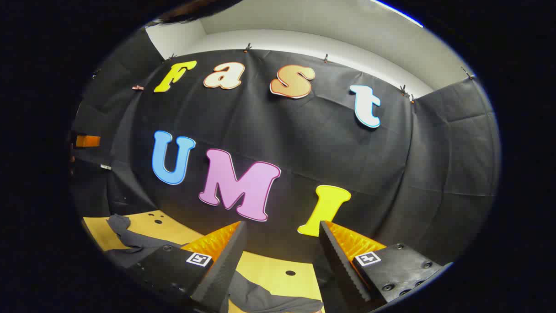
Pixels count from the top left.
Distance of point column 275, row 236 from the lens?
About 24.4 inches
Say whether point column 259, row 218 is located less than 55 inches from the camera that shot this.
Yes
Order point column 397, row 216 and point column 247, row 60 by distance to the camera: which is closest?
Point column 397, row 216
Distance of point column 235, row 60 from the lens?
About 27.6 inches
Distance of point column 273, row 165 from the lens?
About 24.3 inches
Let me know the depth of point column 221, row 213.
About 24.9 inches
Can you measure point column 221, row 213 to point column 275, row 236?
About 11.6 inches
